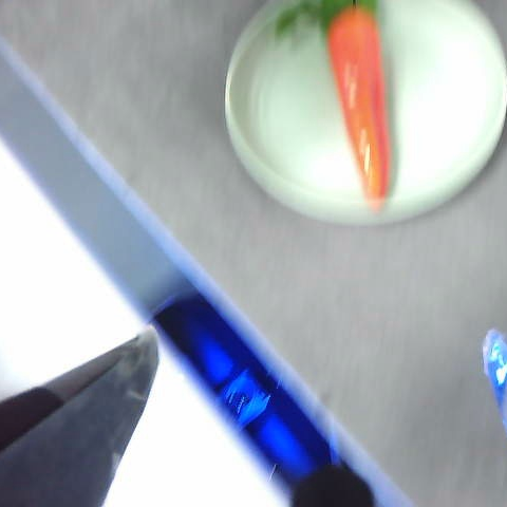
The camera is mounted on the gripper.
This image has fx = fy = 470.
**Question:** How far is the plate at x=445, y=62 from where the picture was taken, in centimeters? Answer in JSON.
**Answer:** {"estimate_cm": 36.3}

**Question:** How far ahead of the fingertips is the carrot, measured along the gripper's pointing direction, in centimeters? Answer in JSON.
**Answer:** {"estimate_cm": 26.4}

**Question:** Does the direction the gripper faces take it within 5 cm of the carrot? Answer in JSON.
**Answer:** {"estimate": false}

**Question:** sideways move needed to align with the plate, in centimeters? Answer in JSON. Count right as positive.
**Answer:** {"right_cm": 9.2}

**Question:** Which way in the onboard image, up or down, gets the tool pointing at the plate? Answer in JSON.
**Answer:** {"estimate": "up"}

